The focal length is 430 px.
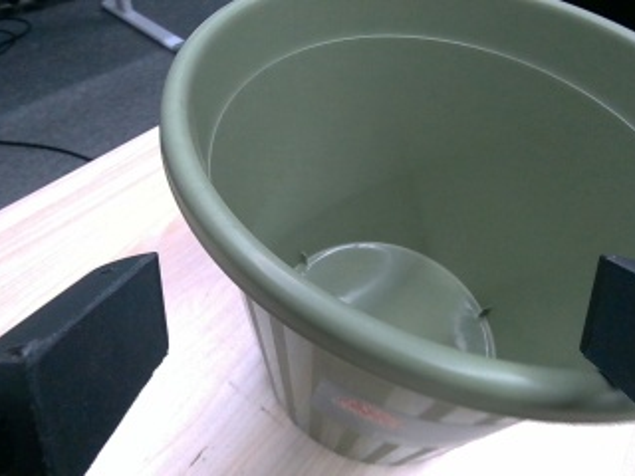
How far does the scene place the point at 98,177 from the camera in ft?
1.272

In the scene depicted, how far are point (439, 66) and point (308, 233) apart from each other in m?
0.114

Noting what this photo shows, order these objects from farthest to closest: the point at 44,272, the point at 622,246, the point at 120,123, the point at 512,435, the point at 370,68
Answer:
1. the point at 120,123
2. the point at 44,272
3. the point at 512,435
4. the point at 370,68
5. the point at 622,246

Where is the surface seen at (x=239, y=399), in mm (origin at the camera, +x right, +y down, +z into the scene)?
(-49, 102, 275)

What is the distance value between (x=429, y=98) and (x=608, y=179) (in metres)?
0.096

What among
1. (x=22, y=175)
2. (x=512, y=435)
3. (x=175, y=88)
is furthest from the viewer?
(x=22, y=175)

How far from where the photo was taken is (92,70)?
166.7cm

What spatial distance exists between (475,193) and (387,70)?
0.084 meters

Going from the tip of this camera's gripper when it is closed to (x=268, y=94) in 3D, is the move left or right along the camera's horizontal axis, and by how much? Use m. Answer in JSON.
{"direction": "left", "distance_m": 0.037}

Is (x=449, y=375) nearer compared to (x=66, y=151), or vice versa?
(x=449, y=375)

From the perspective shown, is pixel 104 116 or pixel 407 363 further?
pixel 104 116

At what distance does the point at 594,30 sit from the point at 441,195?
107 mm

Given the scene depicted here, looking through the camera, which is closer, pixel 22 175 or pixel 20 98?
pixel 22 175

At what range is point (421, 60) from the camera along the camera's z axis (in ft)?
0.727

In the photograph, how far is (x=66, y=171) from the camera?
1.331 meters

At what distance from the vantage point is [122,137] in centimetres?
143.1

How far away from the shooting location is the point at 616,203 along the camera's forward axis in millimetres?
193

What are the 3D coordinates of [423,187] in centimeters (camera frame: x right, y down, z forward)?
(6.3, -3.0, 25.2)

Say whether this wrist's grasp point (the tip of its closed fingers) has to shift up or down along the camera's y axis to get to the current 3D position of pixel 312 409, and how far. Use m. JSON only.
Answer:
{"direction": "down", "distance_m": 0.068}

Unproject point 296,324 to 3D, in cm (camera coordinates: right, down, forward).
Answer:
(-0.4, 1.8, 9.1)

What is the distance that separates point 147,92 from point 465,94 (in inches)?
63.23

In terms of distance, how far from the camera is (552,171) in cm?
21.6

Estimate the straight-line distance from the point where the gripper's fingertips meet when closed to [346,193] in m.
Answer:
0.138

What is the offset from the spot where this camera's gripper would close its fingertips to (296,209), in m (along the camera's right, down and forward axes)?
(-0.025, -0.023, 0.124)

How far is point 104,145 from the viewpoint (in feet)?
4.607

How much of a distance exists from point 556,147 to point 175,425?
266mm

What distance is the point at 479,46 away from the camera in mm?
216
